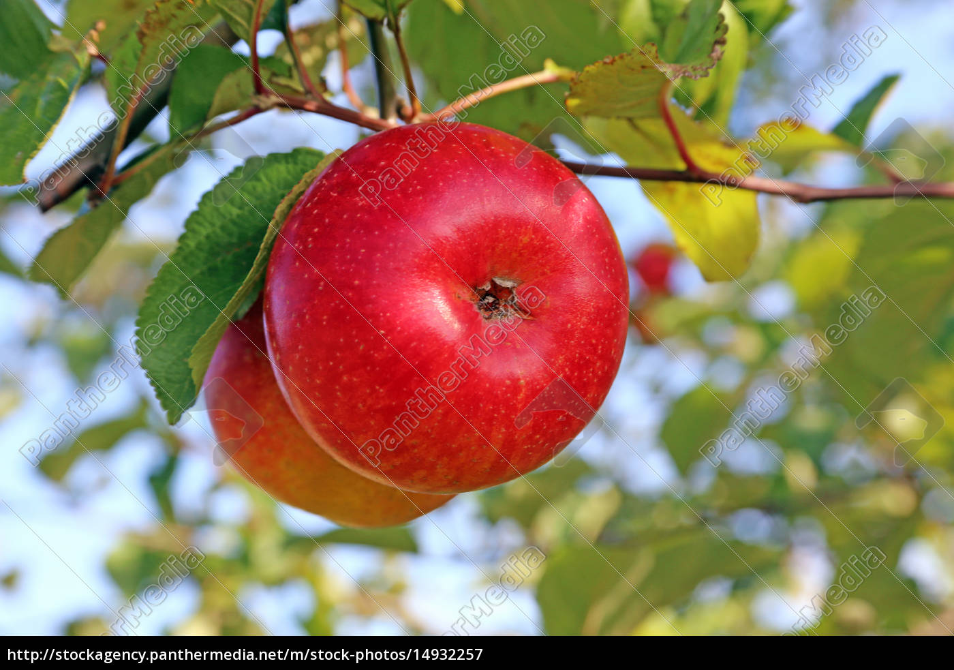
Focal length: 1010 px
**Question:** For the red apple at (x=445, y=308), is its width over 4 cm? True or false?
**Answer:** true

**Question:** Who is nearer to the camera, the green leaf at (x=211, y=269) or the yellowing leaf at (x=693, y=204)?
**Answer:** green leaf

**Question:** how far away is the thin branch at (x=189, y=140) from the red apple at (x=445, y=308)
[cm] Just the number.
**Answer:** 7.5

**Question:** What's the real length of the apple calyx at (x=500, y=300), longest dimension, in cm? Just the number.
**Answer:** 1.2

